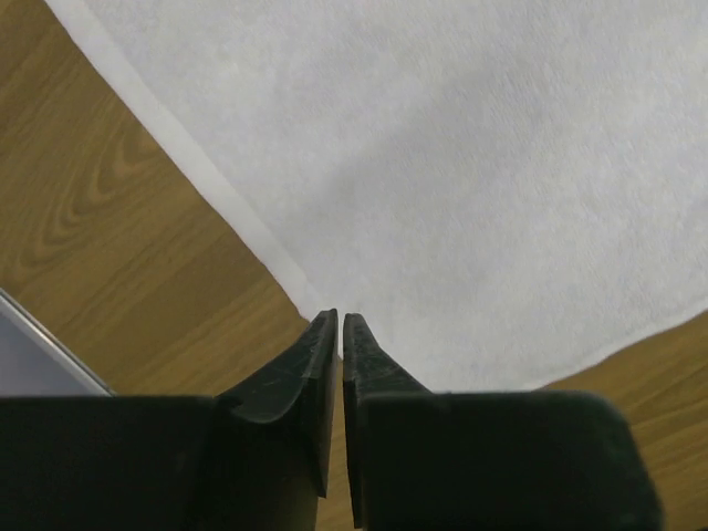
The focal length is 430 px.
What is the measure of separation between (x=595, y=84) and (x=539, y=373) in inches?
5.81

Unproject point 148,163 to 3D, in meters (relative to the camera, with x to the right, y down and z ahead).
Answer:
(-0.104, -0.054, 0.215)

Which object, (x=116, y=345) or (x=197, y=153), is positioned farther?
(x=116, y=345)

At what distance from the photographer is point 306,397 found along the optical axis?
7.9cm

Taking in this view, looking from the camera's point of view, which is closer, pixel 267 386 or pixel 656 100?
pixel 267 386

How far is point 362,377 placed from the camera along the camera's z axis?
0.087 metres

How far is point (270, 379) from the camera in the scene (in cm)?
8.6

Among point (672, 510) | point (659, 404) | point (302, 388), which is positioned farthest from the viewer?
point (672, 510)

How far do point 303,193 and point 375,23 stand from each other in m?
0.081

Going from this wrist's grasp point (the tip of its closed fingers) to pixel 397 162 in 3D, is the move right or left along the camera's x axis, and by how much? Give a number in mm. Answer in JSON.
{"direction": "right", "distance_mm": 25}

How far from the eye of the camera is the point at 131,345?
26.0 centimetres

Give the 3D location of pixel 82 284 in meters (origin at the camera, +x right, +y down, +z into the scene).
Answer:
(-0.158, 0.008, 0.246)

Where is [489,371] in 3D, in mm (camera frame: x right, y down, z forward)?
(74, 56, 242)

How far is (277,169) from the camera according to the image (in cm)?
21.0

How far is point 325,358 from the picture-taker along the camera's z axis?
0.338 ft

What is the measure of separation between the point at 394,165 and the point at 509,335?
0.360 feet

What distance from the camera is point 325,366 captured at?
9.5 cm

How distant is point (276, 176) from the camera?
211 mm

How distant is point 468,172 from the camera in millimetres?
201

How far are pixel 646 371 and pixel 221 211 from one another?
0.794ft

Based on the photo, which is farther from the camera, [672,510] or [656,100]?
[672,510]

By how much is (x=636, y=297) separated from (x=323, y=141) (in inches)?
6.84

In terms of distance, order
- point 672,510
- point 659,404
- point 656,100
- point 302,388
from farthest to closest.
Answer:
1. point 672,510
2. point 659,404
3. point 656,100
4. point 302,388

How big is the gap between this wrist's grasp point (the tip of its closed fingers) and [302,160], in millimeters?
92

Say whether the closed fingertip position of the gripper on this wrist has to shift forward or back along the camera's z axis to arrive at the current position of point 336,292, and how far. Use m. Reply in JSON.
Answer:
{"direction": "forward", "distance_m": 0.083}

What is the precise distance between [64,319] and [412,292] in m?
0.207

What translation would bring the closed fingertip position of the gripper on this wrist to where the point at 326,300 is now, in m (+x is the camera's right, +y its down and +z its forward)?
(-0.011, -0.001, 0.085)
